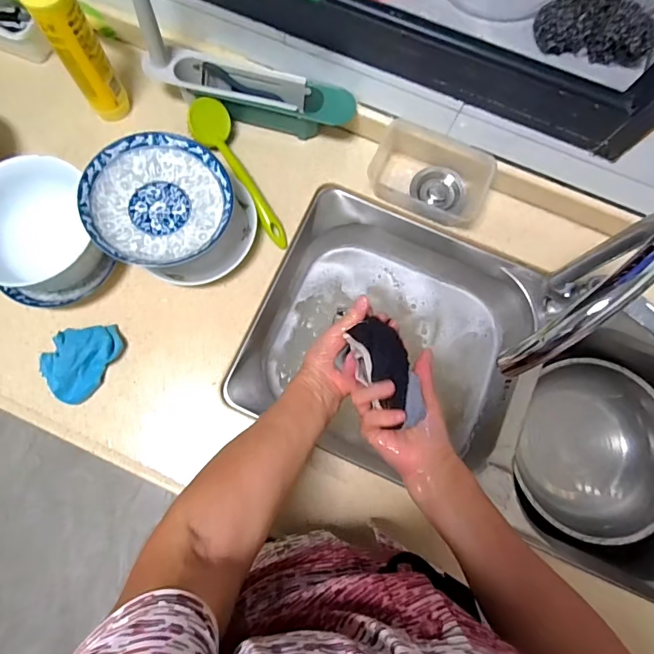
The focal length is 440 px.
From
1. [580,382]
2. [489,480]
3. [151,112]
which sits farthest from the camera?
[580,382]

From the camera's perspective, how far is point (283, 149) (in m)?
0.679

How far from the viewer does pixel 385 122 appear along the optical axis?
2.131ft

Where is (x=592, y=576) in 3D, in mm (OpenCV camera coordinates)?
(336, 317, 591)

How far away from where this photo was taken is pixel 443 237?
69.1 centimetres

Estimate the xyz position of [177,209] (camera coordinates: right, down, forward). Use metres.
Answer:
(-0.196, -0.154, 0.559)

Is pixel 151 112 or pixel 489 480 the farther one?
pixel 151 112

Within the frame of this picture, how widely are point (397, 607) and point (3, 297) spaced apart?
0.611 m

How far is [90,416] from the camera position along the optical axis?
0.580 m

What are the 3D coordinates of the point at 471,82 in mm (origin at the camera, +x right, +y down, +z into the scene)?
(179, -306, 553)

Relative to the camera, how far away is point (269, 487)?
0.380 meters

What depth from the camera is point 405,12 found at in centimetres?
57.2

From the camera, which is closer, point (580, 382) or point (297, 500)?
point (297, 500)

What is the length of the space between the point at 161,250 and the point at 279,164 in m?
0.247

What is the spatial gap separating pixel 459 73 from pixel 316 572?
0.578 m

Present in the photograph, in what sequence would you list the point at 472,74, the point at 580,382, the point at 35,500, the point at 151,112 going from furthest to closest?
the point at 35,500 > the point at 580,382 > the point at 151,112 > the point at 472,74

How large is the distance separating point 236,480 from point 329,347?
0.201 m

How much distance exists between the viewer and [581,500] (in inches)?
29.64

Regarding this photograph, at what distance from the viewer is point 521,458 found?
0.766 meters

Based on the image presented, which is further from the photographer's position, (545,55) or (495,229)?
(495,229)

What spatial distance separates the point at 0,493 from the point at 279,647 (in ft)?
4.511

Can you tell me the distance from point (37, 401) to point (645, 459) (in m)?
0.924

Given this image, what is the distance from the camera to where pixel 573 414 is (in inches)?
30.82
